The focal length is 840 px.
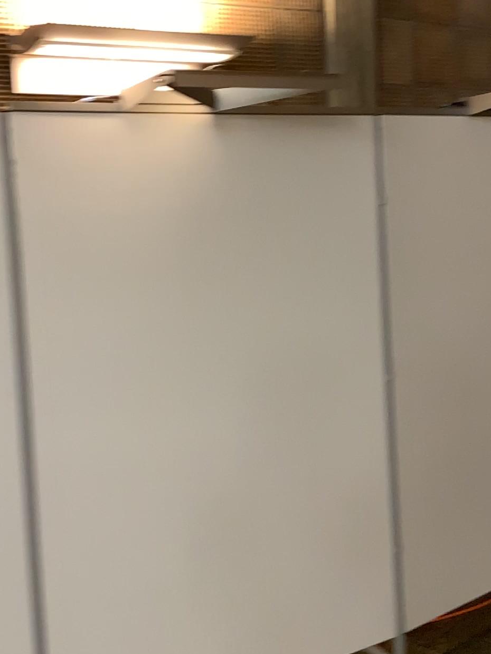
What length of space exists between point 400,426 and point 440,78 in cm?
143

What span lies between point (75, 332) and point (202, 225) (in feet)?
1.62

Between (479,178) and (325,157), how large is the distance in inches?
29.7

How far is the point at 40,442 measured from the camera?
234 centimetres

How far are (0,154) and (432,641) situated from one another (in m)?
2.30

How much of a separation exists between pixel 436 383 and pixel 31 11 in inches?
73.3

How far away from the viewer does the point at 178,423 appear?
255 cm

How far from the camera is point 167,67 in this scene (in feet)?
8.42

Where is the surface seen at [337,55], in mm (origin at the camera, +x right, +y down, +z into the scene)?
(330, -978, 2951)

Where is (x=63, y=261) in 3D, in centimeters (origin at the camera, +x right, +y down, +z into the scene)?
(-50, -18, 232)

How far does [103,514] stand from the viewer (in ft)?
8.06

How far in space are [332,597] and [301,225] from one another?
1.25m

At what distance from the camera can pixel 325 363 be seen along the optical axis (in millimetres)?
2787

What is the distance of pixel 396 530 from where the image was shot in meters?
3.01

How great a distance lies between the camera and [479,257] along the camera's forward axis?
316 centimetres

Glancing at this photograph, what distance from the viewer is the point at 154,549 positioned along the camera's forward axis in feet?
8.38

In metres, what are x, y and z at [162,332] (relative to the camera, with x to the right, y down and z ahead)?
(-0.24, 0.01, 2.49)

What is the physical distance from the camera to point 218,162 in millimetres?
2520
